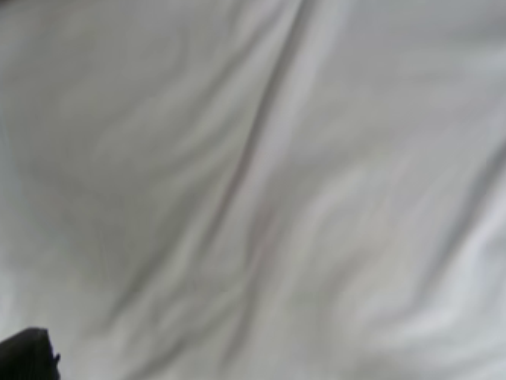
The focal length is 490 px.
<question>How far is the white cloth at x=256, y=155 in front of your fingers, counting only the gripper's forward direction, in centimeters? Digits only.</question>
<answer>22.6</answer>
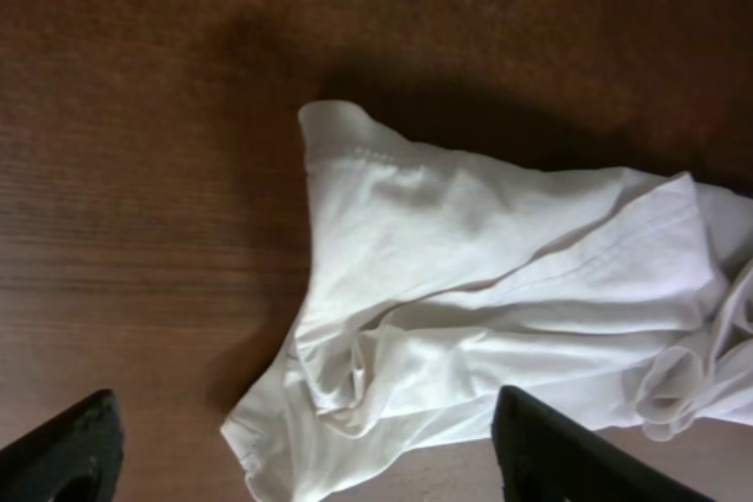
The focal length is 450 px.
<question>How far is the white cloth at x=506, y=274 in front of your fingers, counting only the gripper's forward direction, in centimeters? Digits only.</question>
<answer>8.2</answer>
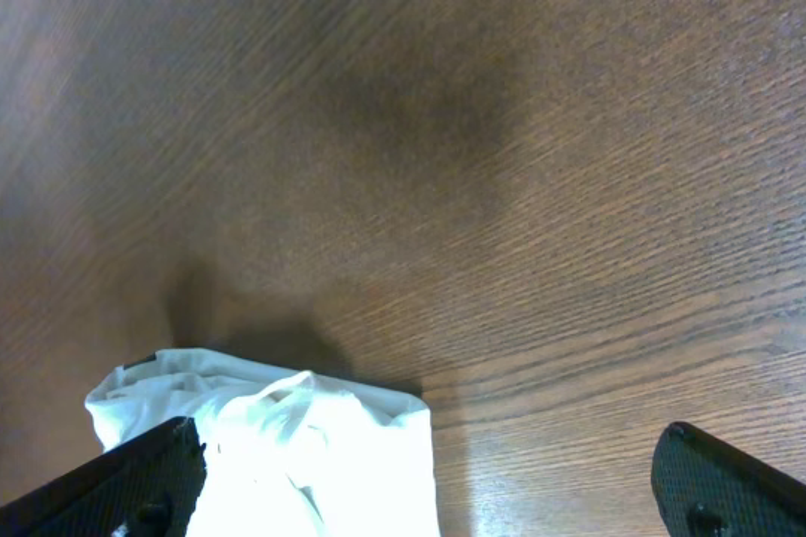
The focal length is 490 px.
<question>How far is the white cloth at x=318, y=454 in front of your fingers, counting only the gripper's forward direction, in centimeters? Digits only.</question>
<answer>9.1</answer>
